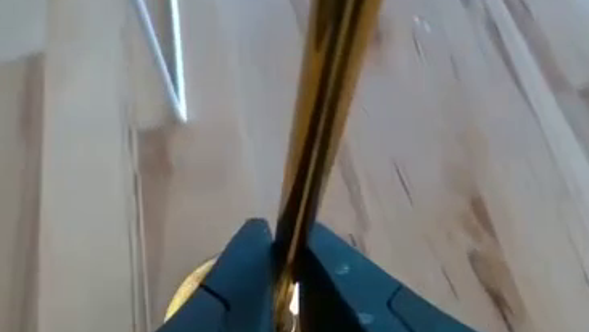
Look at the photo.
Q1. From where the camera sits, does the spot at column 195, row 45 lie nearer than the spot at column 560, row 228? (Y/N)
A1. N

Q2. How far off is the spot at column 86, row 112 from whoever took this picture? Use centimetres. Number only.
A2. 23.0

Q3. What distance is the spot at column 253, row 144 from the camera at? Use centimetres. Number only.
A3. 22.1

Q4. Can you tell how far the spot at column 391, row 62 is from the camera? Use centimetres. Number only.
A4. 23.8

